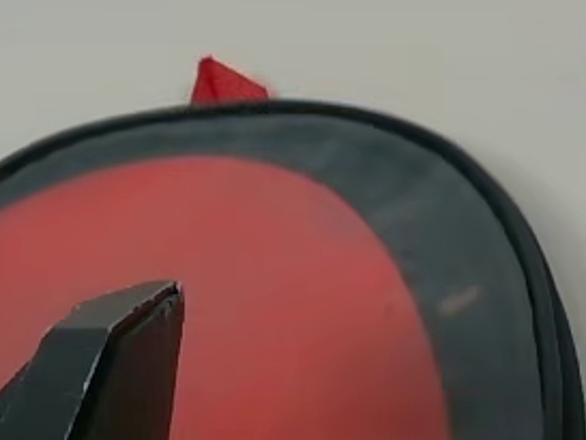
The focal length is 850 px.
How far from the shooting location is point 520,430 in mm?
143

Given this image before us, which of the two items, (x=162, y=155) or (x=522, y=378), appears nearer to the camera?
(x=522, y=378)

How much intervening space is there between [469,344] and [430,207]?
0.040 m

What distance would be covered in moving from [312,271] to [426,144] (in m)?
0.044

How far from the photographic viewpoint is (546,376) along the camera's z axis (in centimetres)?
14.7

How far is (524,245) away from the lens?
0.176 m

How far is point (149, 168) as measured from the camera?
0.224 metres

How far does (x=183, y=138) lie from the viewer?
22.7 centimetres

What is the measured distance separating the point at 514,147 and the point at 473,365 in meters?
0.072

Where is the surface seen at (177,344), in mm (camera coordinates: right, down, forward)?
(-14, 16, 106)

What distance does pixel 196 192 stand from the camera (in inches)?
8.36

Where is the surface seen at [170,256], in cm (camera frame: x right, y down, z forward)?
(-2.9, 0.9, 20.1)

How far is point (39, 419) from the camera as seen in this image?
6.9 cm

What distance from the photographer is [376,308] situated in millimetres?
172

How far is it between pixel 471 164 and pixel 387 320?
0.049 meters

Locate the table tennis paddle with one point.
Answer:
[241,411]
